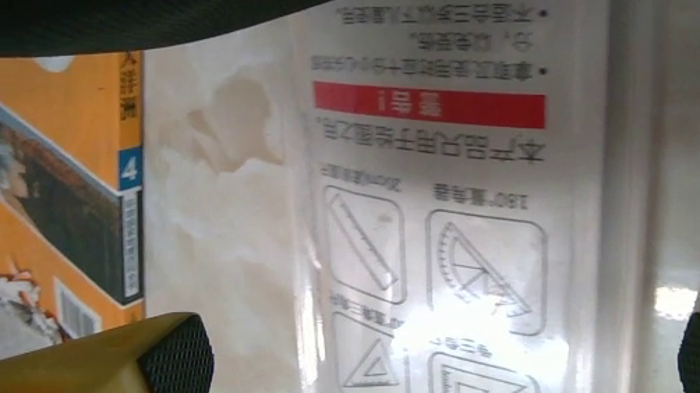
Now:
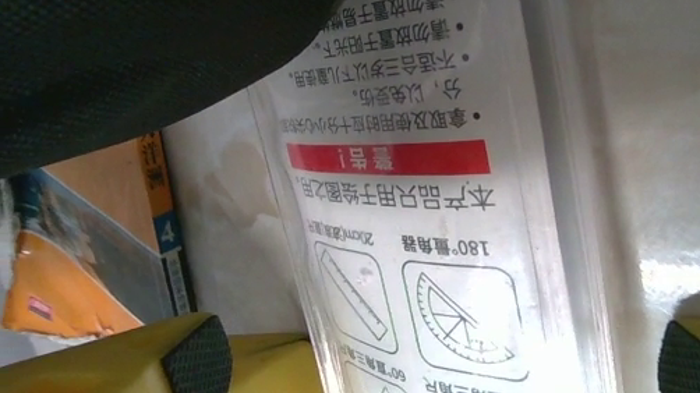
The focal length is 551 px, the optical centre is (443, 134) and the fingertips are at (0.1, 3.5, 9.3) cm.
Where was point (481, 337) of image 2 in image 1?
[501, 291]
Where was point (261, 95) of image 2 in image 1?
[288, 30]
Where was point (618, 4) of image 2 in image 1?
out of view
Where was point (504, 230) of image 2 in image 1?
[547, 186]
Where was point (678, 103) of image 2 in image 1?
out of view
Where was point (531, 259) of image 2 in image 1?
[570, 216]
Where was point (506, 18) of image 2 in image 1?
out of view
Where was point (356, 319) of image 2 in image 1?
[359, 268]
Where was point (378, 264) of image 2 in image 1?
[401, 211]
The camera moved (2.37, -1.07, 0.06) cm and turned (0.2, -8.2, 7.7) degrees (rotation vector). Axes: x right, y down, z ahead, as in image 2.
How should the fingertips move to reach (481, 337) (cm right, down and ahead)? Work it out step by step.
In image 1: (501, 291)
Lens distortion: small
Without the rotation = (501, 291) rotated by (-0.2, 8.2, -7.7) degrees = (604, 283)
Disparity in x = 604 − 481 = 123 px
Pixels from centre = 604 − 443 = 161 px
Depth = (focal length × move right − pixels from centre × move ahead) ÷ disparity = (551 × 2.37 − 161 × 0.06) ÷ 123 = (1305.87 − 9.66) ÷ 123 = 1296.21 ÷ 123 = 10.5 cm
Right of the camera = (x − centre x) × depth ÷ focal length = (481 − 443) × 10.5 ÷ 551 = 0.7 cm
Down from the camera = (y − centre y) × depth ÷ focal length = (337 − 134) × 10.5 ÷ 551 = 3.9 cm
Offset = (right, down, depth) − fingertips = (0.7, 3.9, 10.5) − (0.1, 3.5, 9.3) = (0.6, 0.4, 1.2) cm
Between the fingers? maybe
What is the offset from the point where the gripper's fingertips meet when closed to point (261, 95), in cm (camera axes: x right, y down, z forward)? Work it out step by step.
In image 1: (288, 30)
Lens distortion: small
Without the rotation = (288, 30) rotated by (-0.2, 8.2, -7.7) degrees = (358, 51)
Disparity in x = 358 − 261 = 97 px
Pixels from centre = 358 − 443 = -85 px
Depth = (focal length × move right − pixels from centre × move ahead) ÷ disparity = (551 × 2.37 − (-85) × 0.06) ÷ 97 = (1305.87 − (-5.1)) ÷ 97 = 1310.97 ÷ 97 = 13.5 cm
Right of the camera = (x − centre x) × depth ÷ focal length = (261 − 443) × 13.5 ÷ 551 = -4.5 cm
Down from the camera = (y − centre y) × depth ÷ focal length = (95 − 134) × 13.5 ÷ 551 = -1.0 cm
Offset = (right, down, depth) − fingertips = (-4.5, -1.0, 13.5) − (0.1, 3.5, 9.3) = (-4.6, -4.5, 4.2) cm
Between the fingers? no
